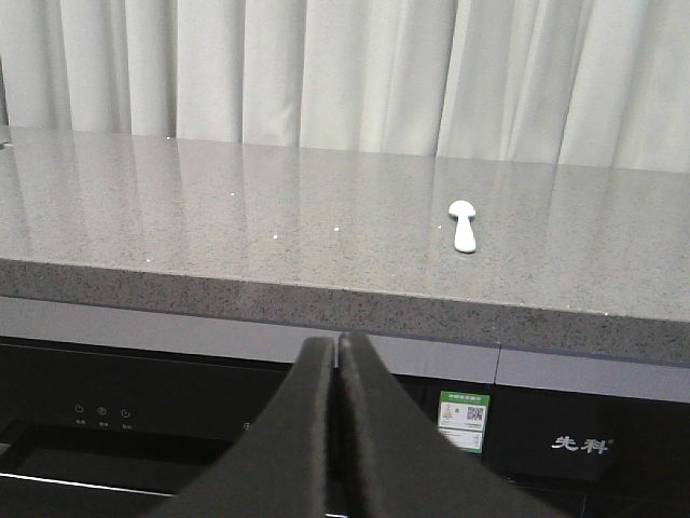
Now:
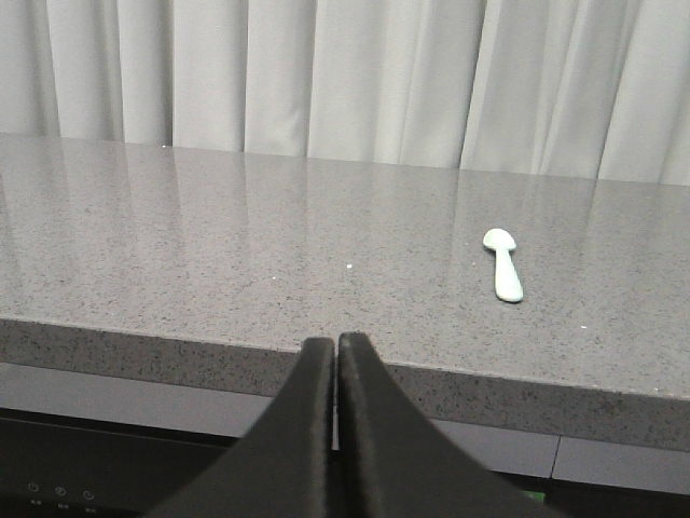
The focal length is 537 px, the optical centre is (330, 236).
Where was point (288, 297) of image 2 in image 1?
[287, 249]
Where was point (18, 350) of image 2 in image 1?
[73, 289]
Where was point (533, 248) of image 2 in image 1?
[490, 216]
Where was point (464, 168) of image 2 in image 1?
[439, 156]
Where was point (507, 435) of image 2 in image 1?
[458, 347]
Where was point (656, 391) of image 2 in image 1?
[567, 307]
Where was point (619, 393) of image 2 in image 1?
[539, 309]
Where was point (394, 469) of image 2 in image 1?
on the gripper
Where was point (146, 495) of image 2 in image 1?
[173, 410]
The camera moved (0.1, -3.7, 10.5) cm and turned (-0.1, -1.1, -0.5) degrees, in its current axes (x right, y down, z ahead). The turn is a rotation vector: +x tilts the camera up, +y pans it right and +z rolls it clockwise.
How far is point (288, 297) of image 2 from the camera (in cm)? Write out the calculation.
Match in image 1: (287, 249)
Lens distortion: small
With the camera's turn undone = (287, 249) rotated by (0.1, 1.1, 0.5) degrees = (297, 248)
Shift in y = 248 − 297 = -49 px
Pixels from centre = 248 − 236 = 12 px
Depth = (focal length × move down − pixels from centre × move ahead) ÷ shift = (537 × (-3.7) − 12 × 10.5) ÷ (-49) = (-1986.9 − 126) ÷ (-49) = -2112.9 ÷ (-49) = 43.1 cm
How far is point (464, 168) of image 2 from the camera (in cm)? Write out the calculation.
Match in image 1: (439, 156)
Lens distortion: small
With the camera's turn undone = (439, 156) rotated by (0.1, 1.1, 0.5) degrees = (451, 156)
Shift in x = 451 − 464 = -13 px
Pixels from centre = 451 − 330 = 121 px
Depth = (focal length × move right − pixels from centre × move ahead) ÷ shift = (537 × 0.1 − 121 × 10.5) ÷ (-13) = (53.7 − 1270.5) ÷ (-13) = -1216.8 ÷ (-13) = 93.6 cm
